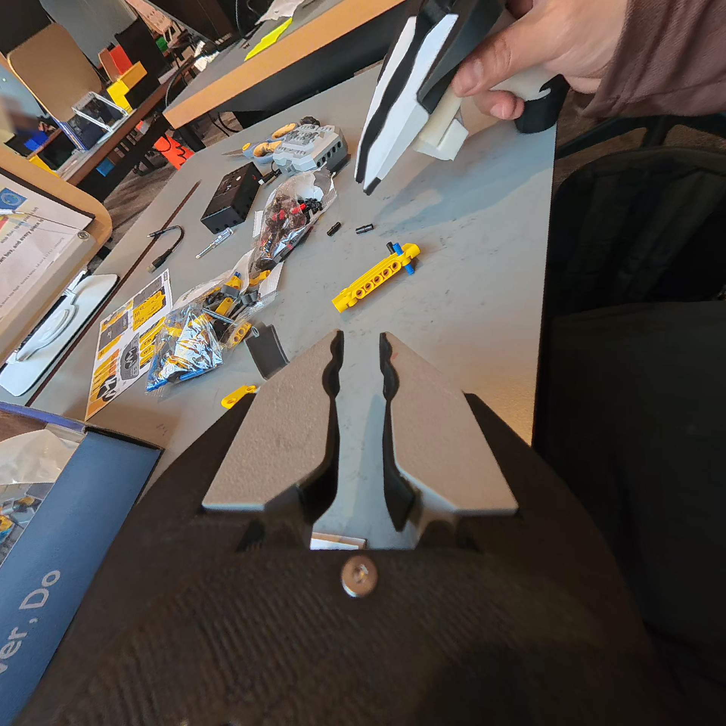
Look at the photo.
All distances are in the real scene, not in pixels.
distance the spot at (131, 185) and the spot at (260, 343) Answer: Around 528.8 cm.
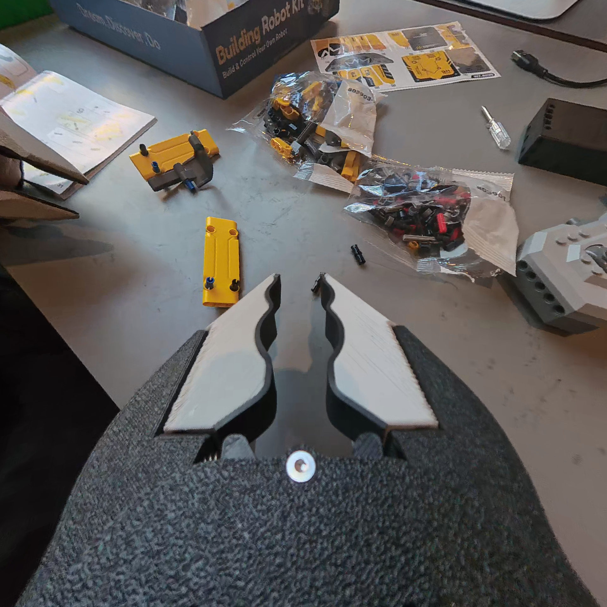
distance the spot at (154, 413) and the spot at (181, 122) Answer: Around 31.2 cm.
